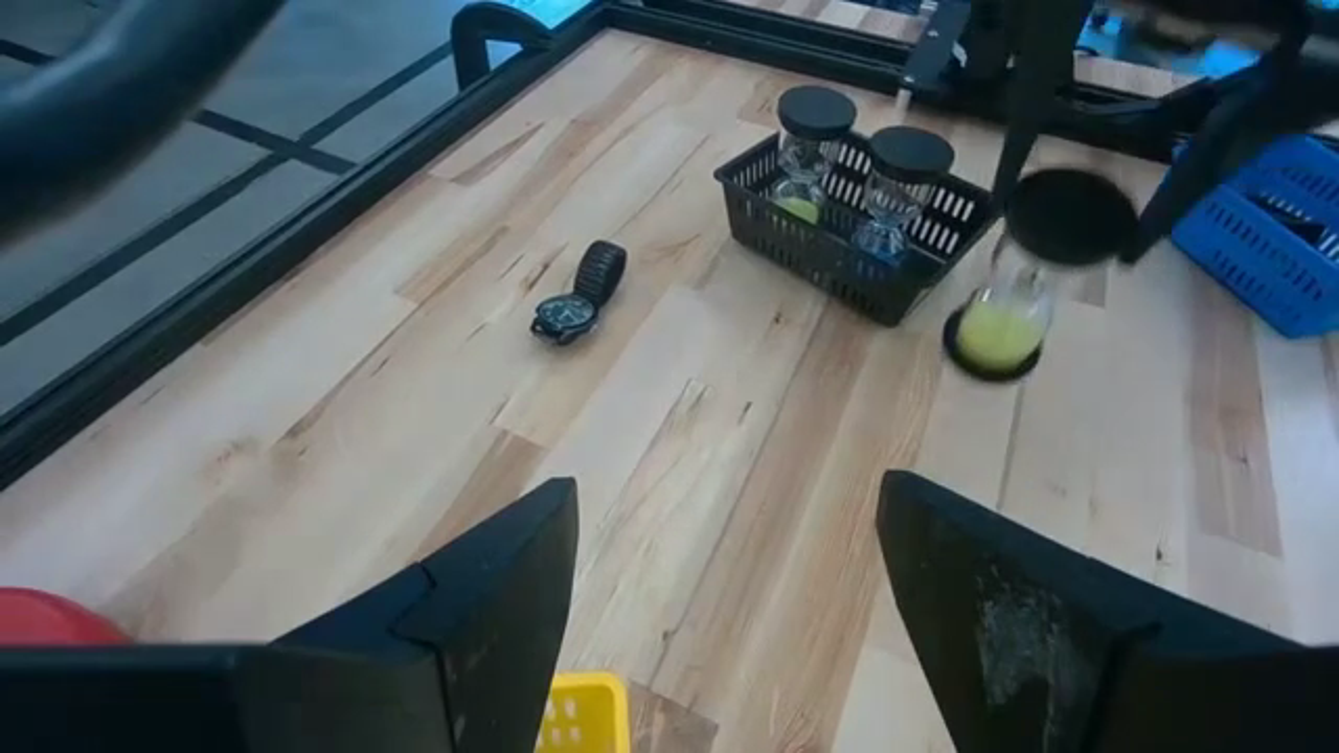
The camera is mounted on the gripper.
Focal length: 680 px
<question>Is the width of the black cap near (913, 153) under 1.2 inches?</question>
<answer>no</answer>
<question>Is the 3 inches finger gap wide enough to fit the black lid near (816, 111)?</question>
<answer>yes</answer>
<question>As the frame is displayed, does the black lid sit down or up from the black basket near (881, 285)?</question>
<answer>up</answer>
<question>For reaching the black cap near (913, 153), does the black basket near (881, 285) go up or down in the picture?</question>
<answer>up</answer>
